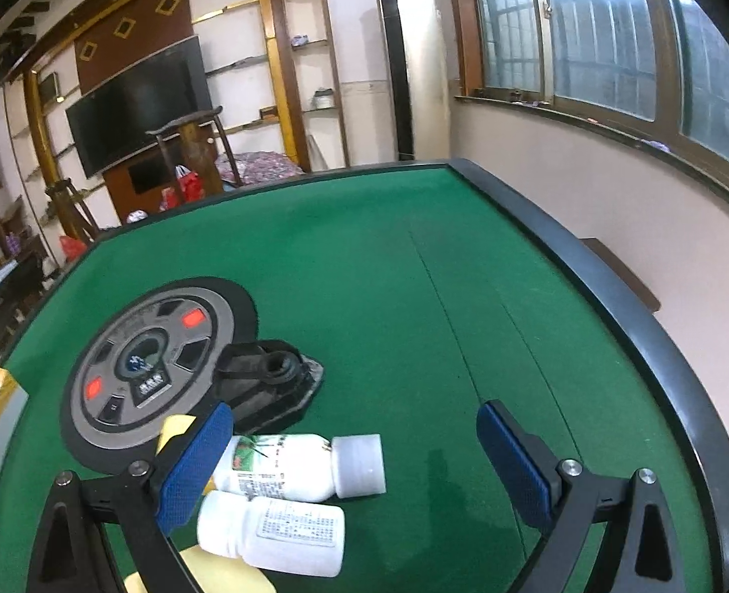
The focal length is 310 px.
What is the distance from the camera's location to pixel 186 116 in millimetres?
1108

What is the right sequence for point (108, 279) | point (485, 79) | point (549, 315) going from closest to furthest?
point (549, 315) < point (108, 279) < point (485, 79)

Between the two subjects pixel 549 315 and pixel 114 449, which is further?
pixel 549 315

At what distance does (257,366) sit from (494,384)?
141mm

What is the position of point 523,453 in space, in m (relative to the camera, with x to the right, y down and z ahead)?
(0.046, 0.044, 0.072)

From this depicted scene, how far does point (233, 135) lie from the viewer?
1.835 metres

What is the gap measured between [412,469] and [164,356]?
0.208m

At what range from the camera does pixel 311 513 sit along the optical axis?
9.6 centimetres

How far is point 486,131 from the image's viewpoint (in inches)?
56.43

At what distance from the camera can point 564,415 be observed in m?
0.145

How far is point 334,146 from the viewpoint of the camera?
1.973 meters

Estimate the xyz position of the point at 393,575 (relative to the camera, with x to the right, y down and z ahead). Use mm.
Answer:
(14, 122, 93)

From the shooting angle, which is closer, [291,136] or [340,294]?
[340,294]

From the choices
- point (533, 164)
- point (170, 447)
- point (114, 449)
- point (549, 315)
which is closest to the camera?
point (170, 447)

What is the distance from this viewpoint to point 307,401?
6.41 inches

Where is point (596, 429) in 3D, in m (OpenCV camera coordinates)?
(0.140, 0.076, 0.131)

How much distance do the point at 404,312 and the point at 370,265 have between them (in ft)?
0.239

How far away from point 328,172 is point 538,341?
476 millimetres

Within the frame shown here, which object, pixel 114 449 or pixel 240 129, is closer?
pixel 114 449

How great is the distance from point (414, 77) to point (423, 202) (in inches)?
58.87

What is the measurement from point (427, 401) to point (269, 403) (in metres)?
0.088

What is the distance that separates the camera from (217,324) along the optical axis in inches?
9.36

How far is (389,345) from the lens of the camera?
0.677 ft
